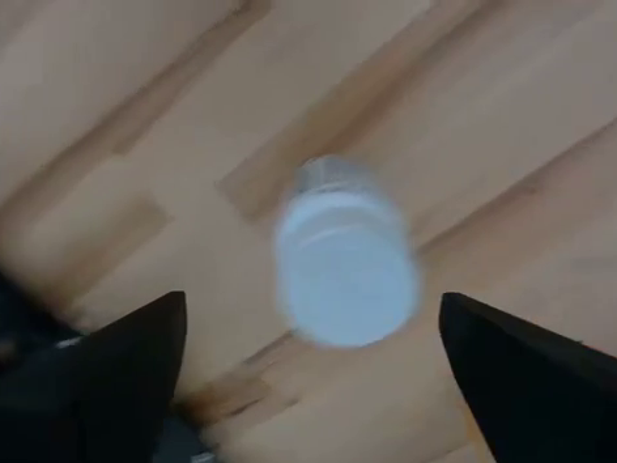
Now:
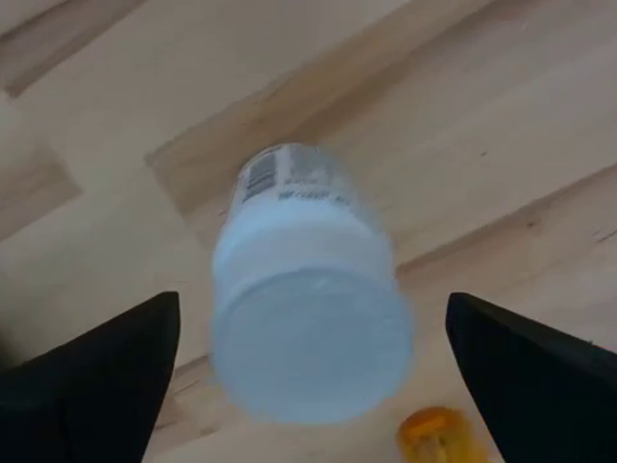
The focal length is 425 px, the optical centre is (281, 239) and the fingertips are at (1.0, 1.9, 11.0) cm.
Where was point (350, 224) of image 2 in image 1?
[365, 205]
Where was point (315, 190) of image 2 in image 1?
[340, 185]
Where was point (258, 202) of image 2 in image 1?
[302, 200]
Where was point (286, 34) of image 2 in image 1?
[312, 73]
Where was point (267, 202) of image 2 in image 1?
[308, 199]
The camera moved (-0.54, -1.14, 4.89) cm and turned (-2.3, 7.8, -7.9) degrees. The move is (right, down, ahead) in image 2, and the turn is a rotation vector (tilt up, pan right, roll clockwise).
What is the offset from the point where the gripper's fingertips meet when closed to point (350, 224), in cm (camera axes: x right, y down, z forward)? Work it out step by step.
In image 1: (365, 205)
Lens distortion: small
Without the rotation = (365, 205) rotated by (2.3, -7.8, 7.9) degrees = (311, 196)
Shift in x = 311 - 350 = -39 px
Pixels from centre = 311 - 281 = 30 px
Depth = (focal length * move right - pixels from centre * move ahead) / shift = (425 * (-0.54) - 30 * 4.89) / (-39) = (-229.5 - 146.7) / (-39) = -376.2 / (-39) = 9.6 cm
Right of the camera = (x - centre x) * depth / focal length = (350 - 281) * 9.6 / 425 = 1.6 cm
Down from the camera = (y - centre y) * depth / focal length = (224 - 239) * 9.6 / 425 = -0.3 cm
From the fingertips = (right, down, depth) - fingertips = (1.6, -0.3, 9.6) - (1.0, 1.9, 11.0) = (0.6, -2.2, -1.4) cm
If I closed now, would that point be between the fingertips? no
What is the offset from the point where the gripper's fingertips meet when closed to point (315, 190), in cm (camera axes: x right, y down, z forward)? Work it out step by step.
In image 1: (340, 185)
Lens distortion: small
Without the rotation = (340, 185) rotated by (2.3, -7.8, 7.9) degrees = (290, 173)
Shift in x = 290 - 315 = -25 px
Pixels from centre = 290 - 281 = 9 px
Depth = (focal length * move right - pixels from centre * move ahead) / shift = (425 * (-0.54) - 9 * 4.89) / (-25) = (-229.5 - 44.01) / (-25) = -273.51 / (-25) = 10.9 cm
Right of the camera = (x - centre x) * depth / focal length = (315 - 281) * 10.9 / 425 = 0.9 cm
Down from the camera = (y - centre y) * depth / focal length = (190 - 239) * 10.9 / 425 = -1.3 cm
From the fingertips = (right, down, depth) - fingertips = (0.9, -1.3, 10.9) - (1.0, 1.9, 11.0) = (-0.1, -3.2, -0.1) cm
If I closed now, would that point be between the fingertips? no
